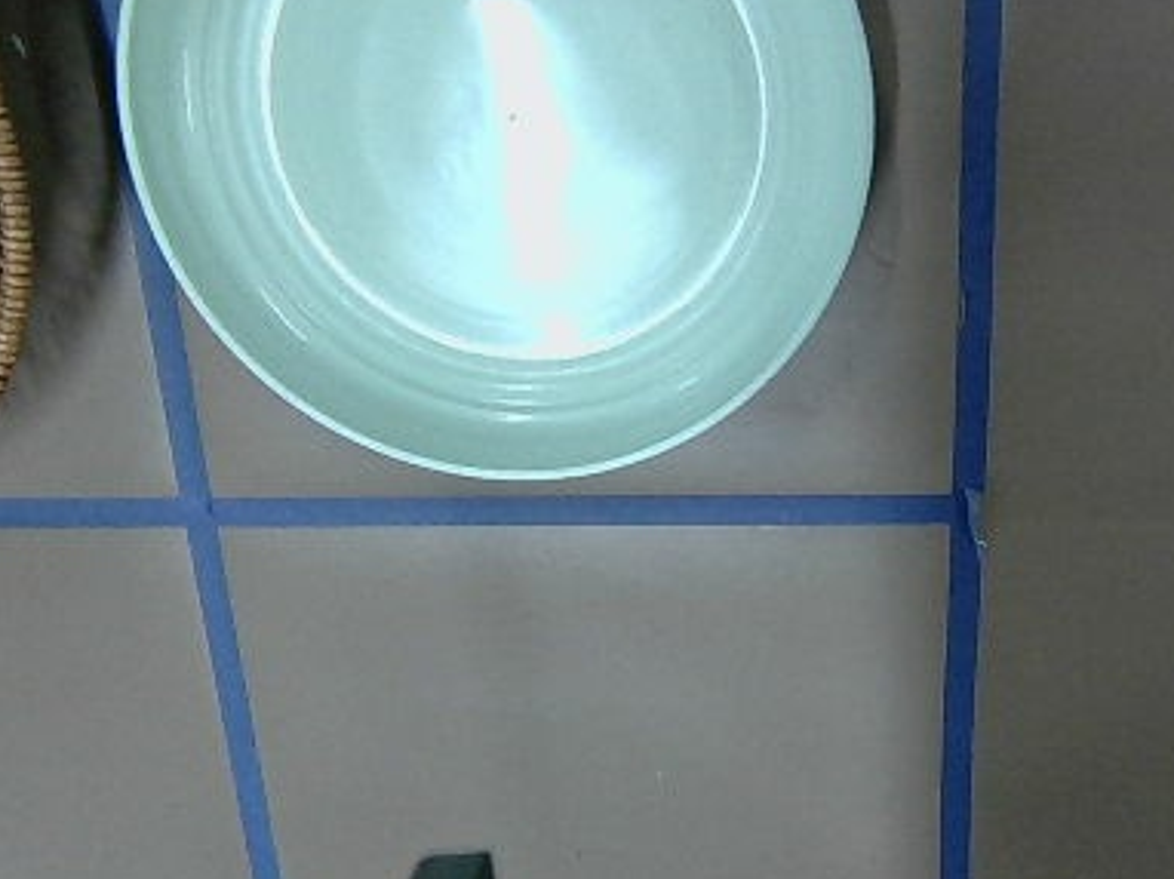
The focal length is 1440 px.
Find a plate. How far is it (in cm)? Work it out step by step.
Position in the image: (493, 72)
Endpoints: (121, 93), (871, 93)
Size in the image = 871 - 121 = 750 px
Physical size ≈ 19.4 cm
Distance from the camera = focal length · physical size / size in the image = 1440 · 19.4 / 750 = 37.2 cm
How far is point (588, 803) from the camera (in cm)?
47.9
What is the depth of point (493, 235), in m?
0.40
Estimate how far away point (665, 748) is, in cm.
47.1
